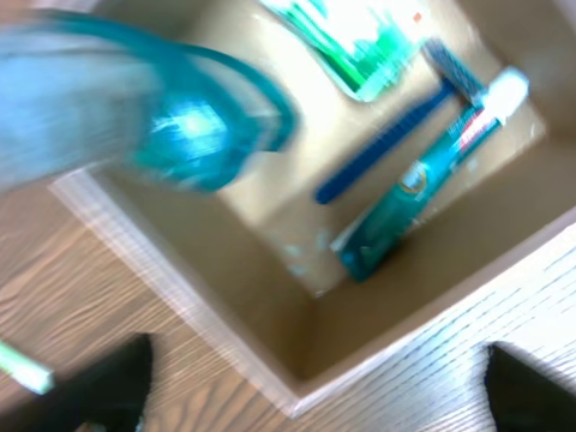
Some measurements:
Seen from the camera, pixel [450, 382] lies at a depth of 0.276 m.
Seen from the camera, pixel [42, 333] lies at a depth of 0.332 m.
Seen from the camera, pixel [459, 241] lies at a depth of 0.191 m.
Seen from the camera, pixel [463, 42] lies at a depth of 0.211 m.
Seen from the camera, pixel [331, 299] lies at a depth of 0.251 m.
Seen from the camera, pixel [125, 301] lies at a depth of 0.308 m.
